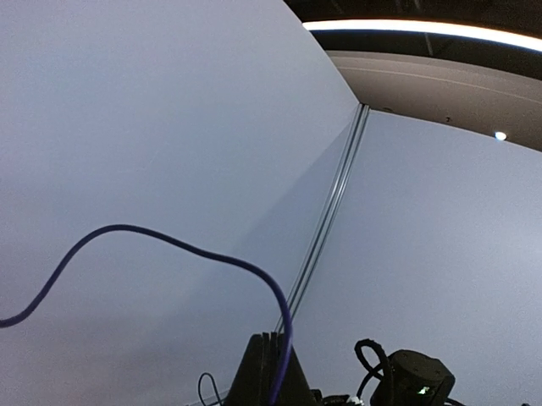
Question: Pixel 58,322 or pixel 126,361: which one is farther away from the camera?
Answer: pixel 126,361

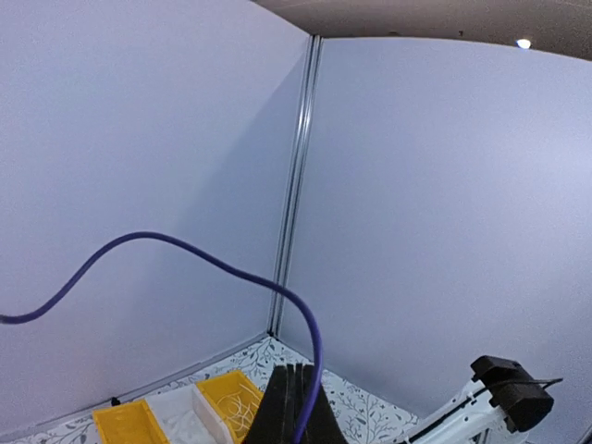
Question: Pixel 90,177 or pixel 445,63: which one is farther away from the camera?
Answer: pixel 445,63

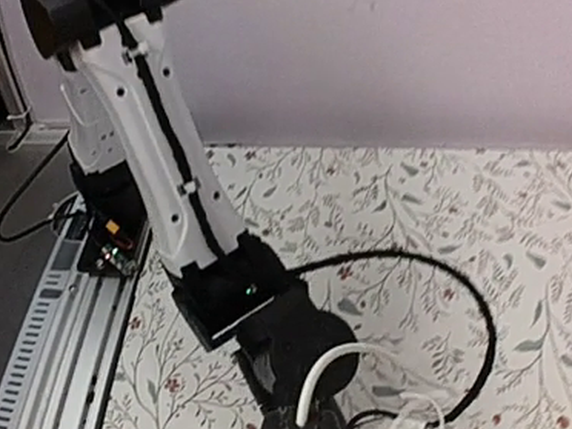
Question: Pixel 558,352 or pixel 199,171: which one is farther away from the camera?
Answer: pixel 558,352

